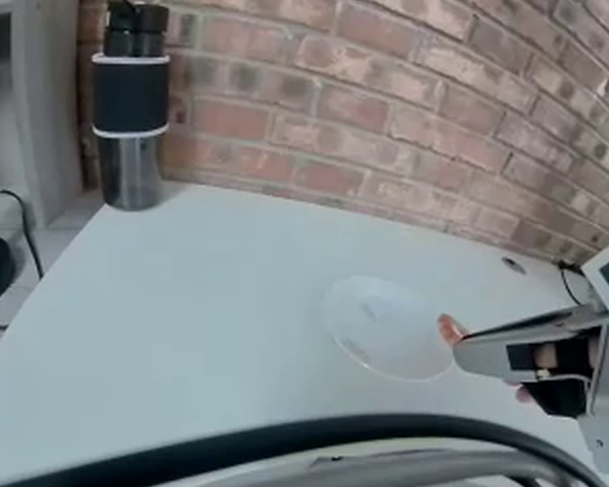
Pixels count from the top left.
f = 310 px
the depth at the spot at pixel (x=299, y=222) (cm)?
47.7 centimeters

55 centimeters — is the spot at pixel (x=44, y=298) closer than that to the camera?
yes

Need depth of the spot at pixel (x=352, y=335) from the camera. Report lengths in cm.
28.9 centimeters

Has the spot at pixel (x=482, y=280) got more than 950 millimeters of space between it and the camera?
no

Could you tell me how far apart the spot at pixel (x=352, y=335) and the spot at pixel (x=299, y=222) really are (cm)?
23.0 centimeters

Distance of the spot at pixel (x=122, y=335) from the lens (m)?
0.241 meters

